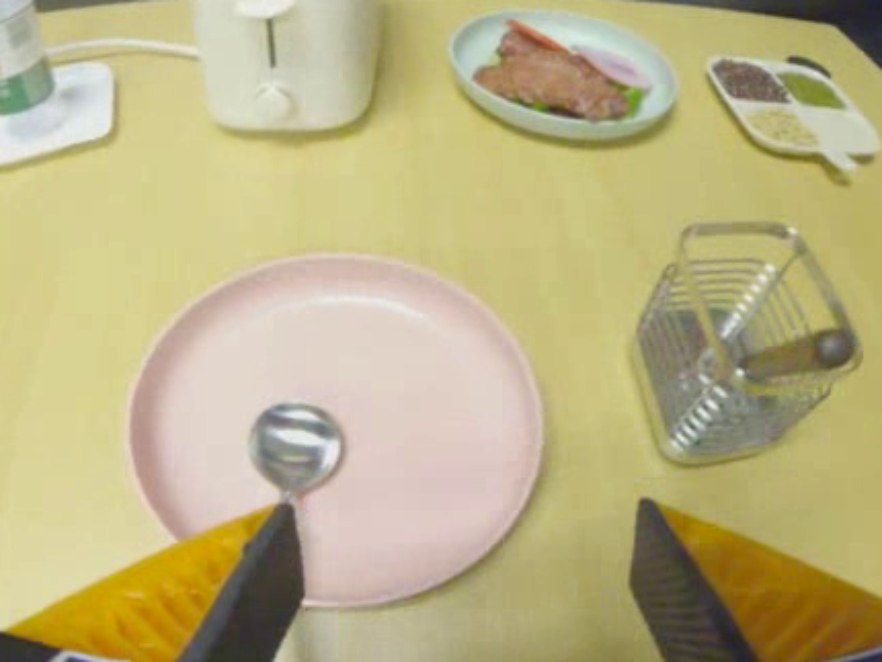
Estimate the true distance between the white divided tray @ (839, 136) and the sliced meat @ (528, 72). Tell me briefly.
About 12.1 inches, straight-line.
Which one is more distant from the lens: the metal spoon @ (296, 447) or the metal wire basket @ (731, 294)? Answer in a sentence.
The metal wire basket lies farther out.
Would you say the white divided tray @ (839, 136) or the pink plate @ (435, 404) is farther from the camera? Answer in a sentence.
The white divided tray is the more distant one.
